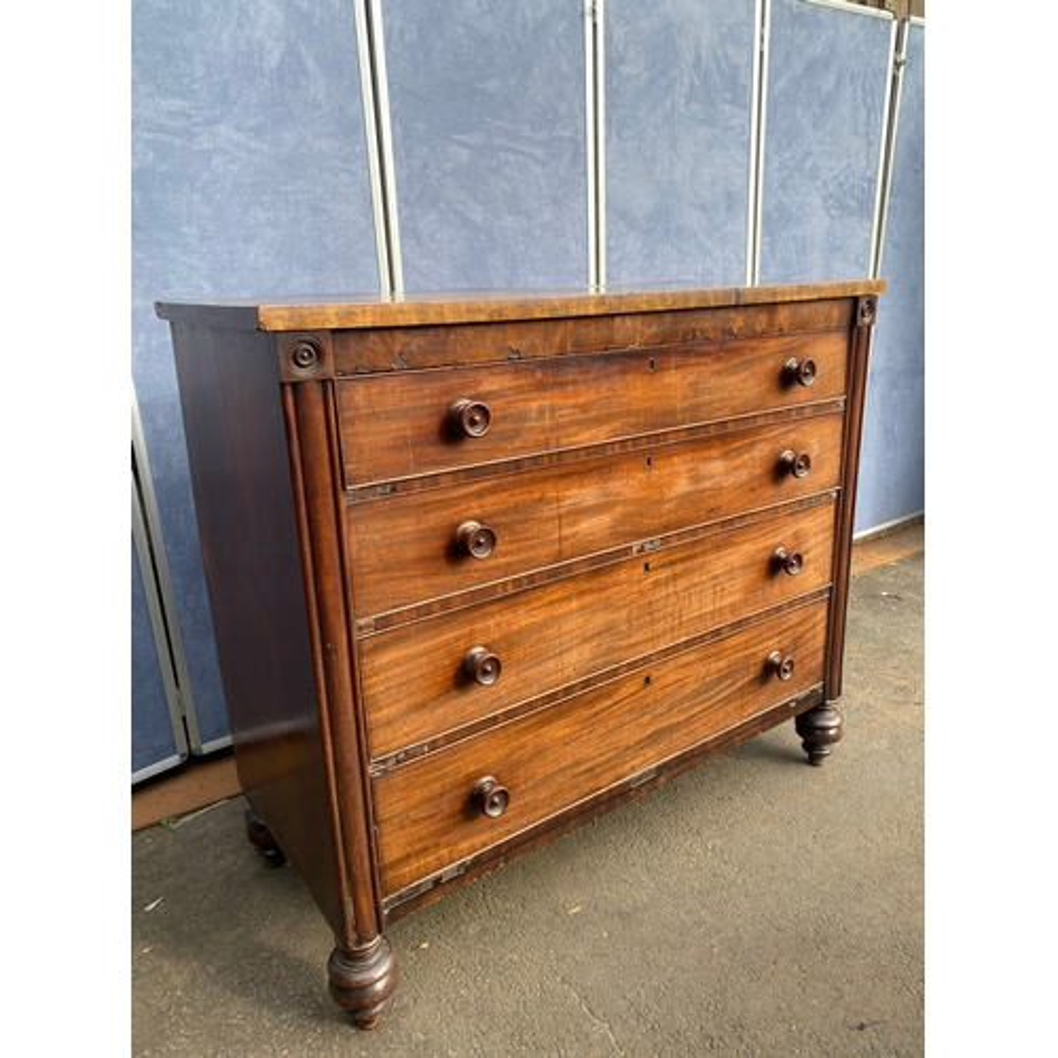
In the real world, the longest dimension of the drawer front near (570,400) is about 0.9 meters.
The depth at the bulbous turned foot near (362,980) is 2.2 meters.
The real-world distance between the wooden top of chest near (491,305) and the chest of drawers near (513,561) is approximately 0.5 meters.
Between the wooden top of chest and the third drawer near (585,625), the more distant from the lens is the third drawer.
